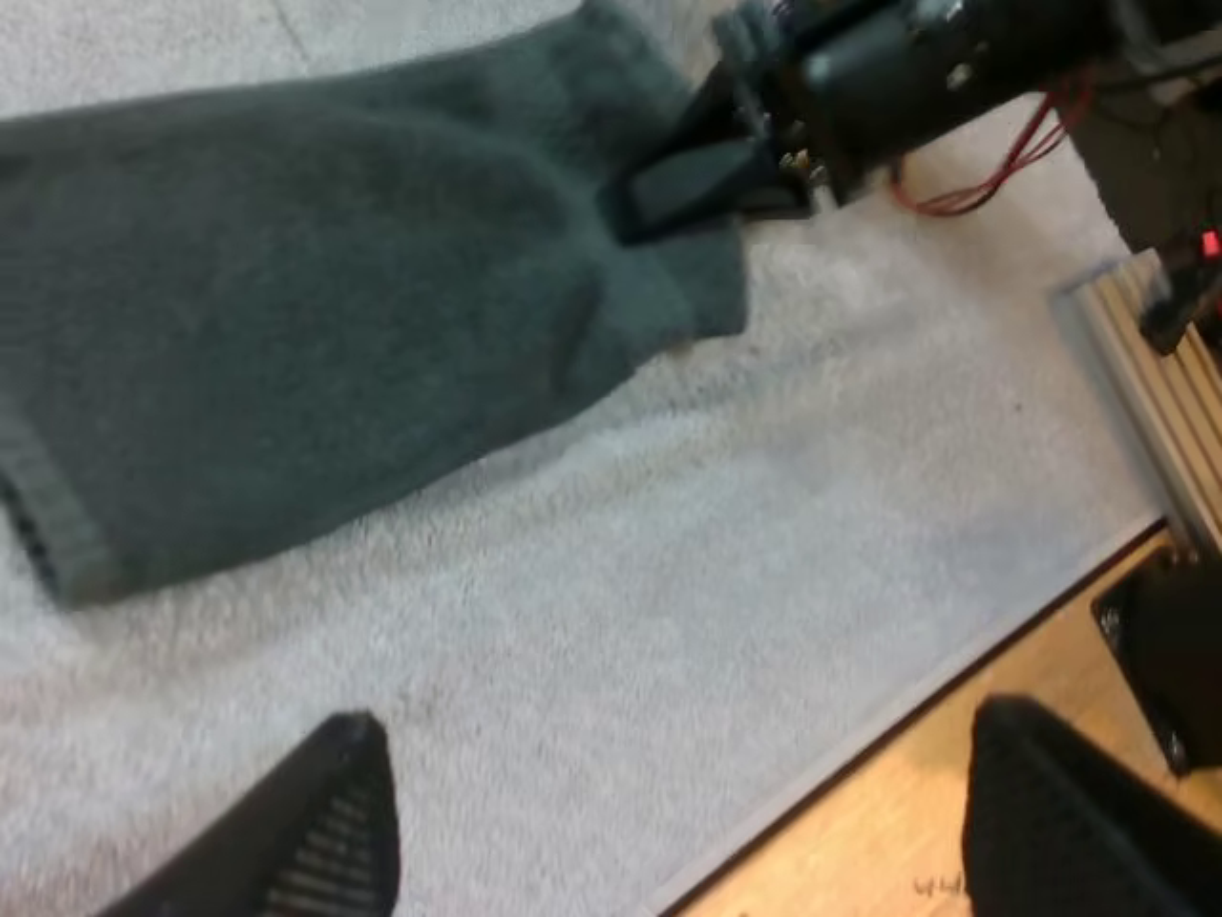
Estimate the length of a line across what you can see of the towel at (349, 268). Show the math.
Physical size: about 15.0 cm
Edge pixels: (311, 80), (397, 498)
Apparent size = sqrt((397 - 311)^2 + (498 - 80)^2) = 427 px
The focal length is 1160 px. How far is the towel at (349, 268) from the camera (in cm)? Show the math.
Distance = focal length * physical size / apparent size = 1160 * 15.0 / 427 = 40.7 cm
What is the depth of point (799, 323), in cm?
49.2
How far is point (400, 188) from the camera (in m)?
0.400
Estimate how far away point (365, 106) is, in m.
0.410
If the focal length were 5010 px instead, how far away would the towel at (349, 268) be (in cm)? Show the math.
Distance = focal length * physical size / apparent size = 5010 * 15.0 / 427 = 176.0 cm
